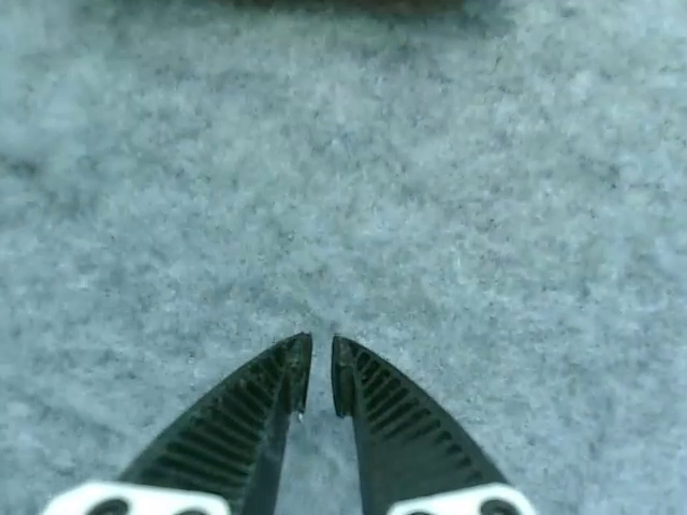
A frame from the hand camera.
Looking through the camera, point (x=668, y=230) is about 14.4 cm away.
The estimated depth of point (x=347, y=222) from the camera is 14.0 cm.
Looking through the camera, point (x=564, y=416) is about 13.5 cm away.
Relative to the camera, point (x=5, y=176) sits at a depth of 13.8 cm.
